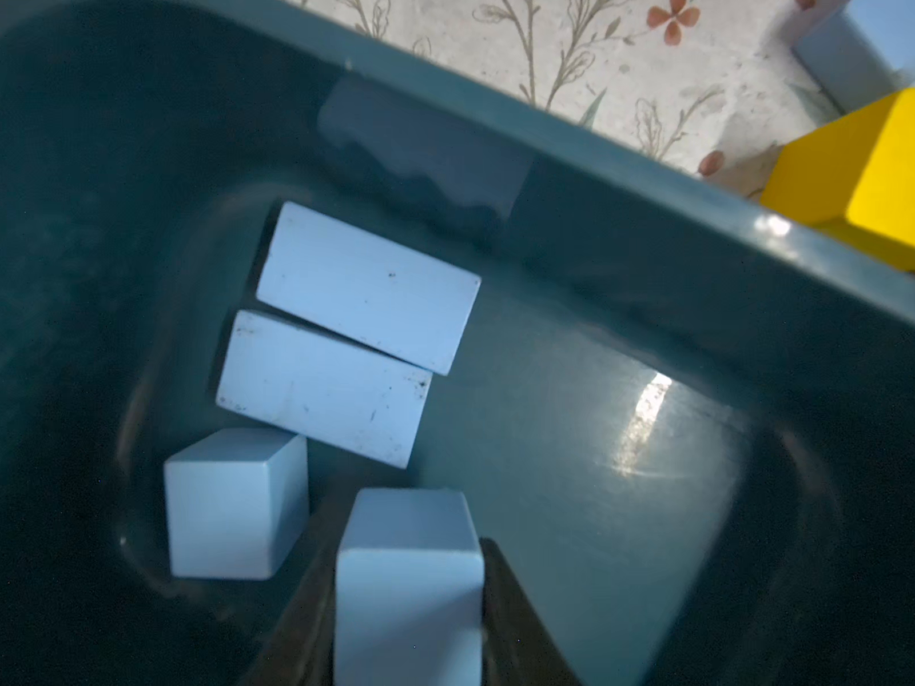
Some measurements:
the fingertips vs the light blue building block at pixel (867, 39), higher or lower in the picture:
lower
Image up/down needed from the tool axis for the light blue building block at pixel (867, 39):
up
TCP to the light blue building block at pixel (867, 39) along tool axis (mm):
58
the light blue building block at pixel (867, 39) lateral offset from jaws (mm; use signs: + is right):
114
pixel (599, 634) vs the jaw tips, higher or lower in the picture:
lower
